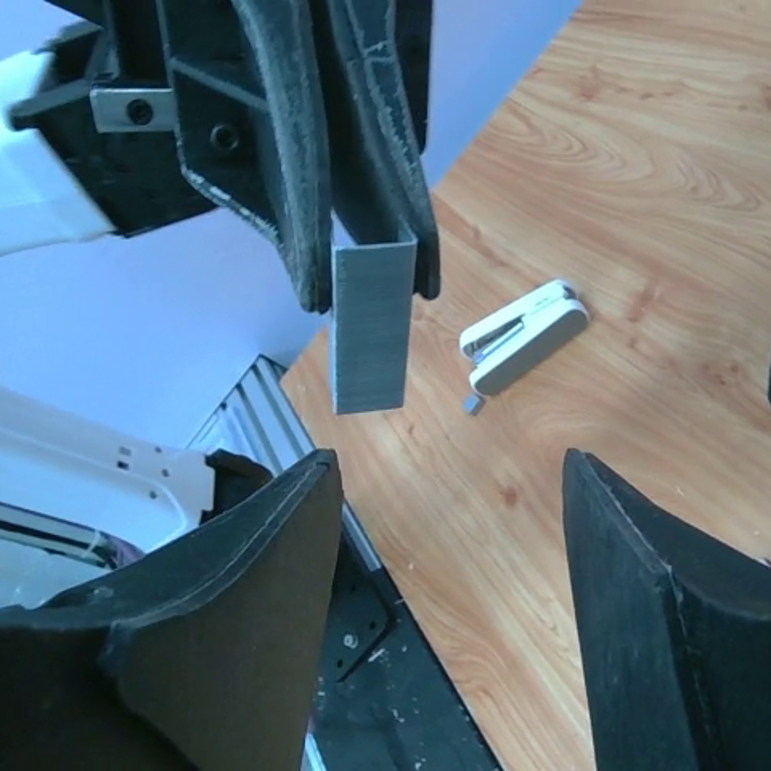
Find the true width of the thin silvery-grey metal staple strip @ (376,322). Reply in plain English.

Somewhere near 0.012 m.

